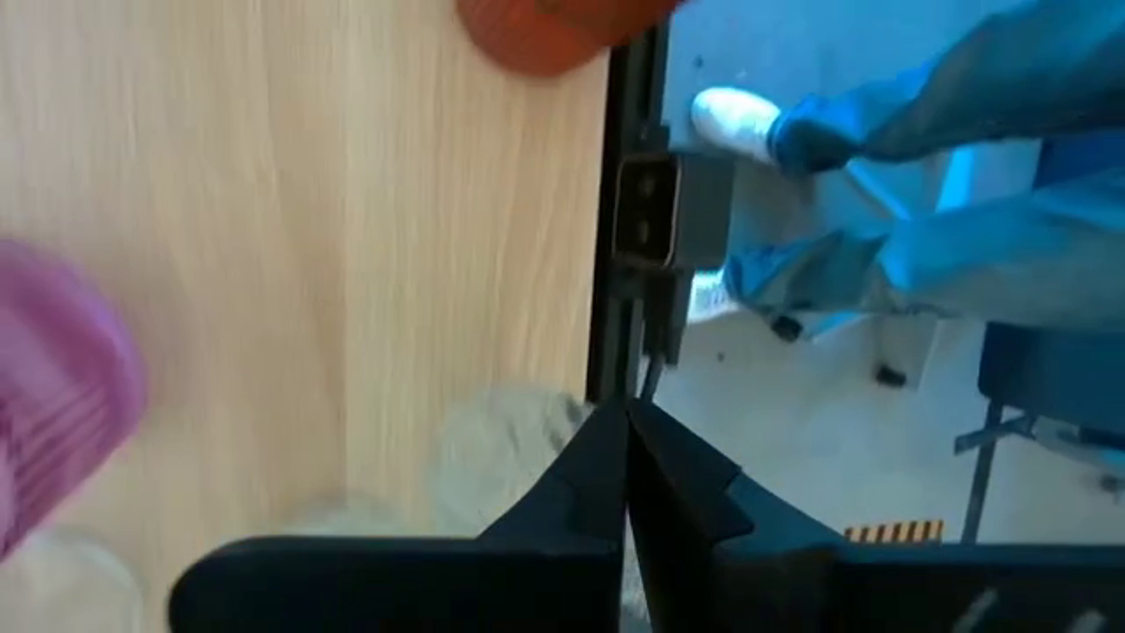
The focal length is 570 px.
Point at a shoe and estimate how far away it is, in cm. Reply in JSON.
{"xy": [735, 115], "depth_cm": 111.4}
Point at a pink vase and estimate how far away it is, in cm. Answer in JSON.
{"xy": [72, 375], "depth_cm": 12.8}
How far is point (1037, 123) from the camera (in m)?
0.732
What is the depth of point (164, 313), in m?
0.165
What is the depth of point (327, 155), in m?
0.172
